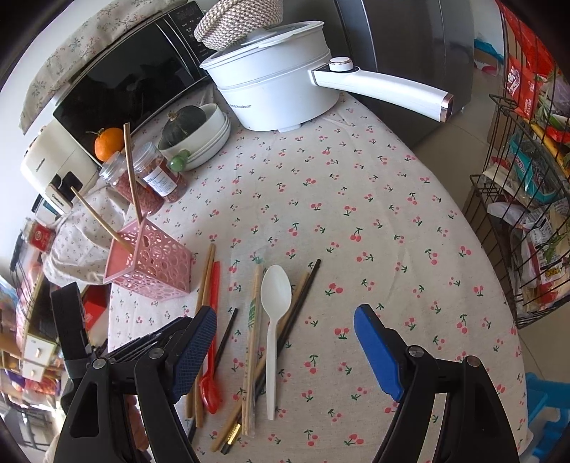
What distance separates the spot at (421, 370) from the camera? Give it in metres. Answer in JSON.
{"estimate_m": 0.060}

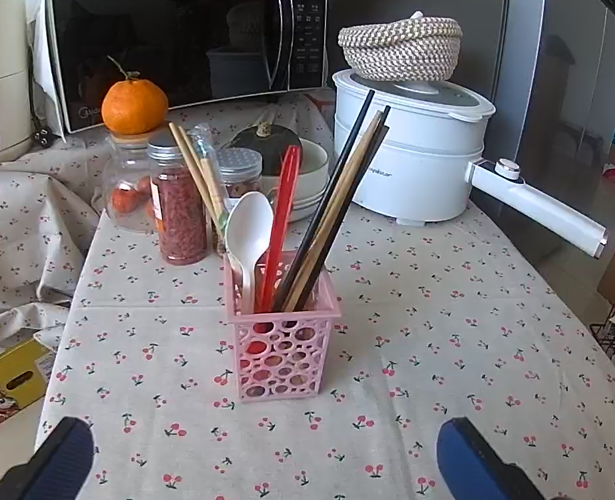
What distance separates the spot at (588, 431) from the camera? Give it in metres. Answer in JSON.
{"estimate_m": 0.298}

